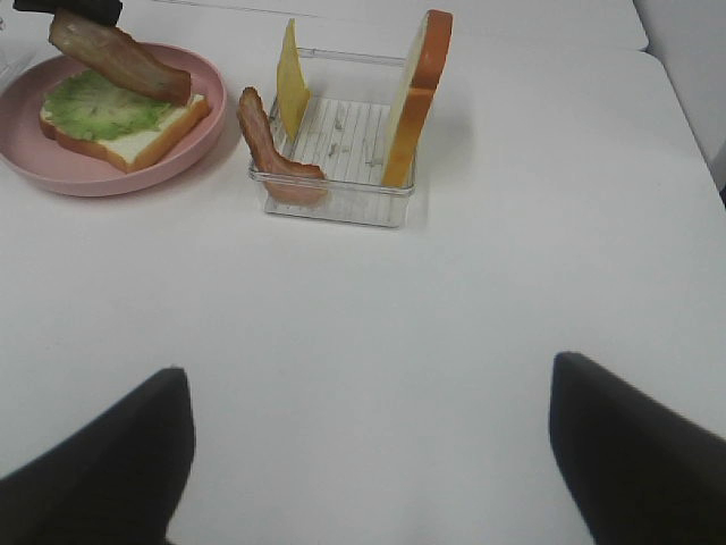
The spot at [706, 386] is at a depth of thirty-nine centimetres.
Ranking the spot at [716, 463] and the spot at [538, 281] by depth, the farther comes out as the spot at [538, 281].
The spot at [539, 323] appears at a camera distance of forty-two centimetres.
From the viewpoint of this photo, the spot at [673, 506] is eight centimetres away.
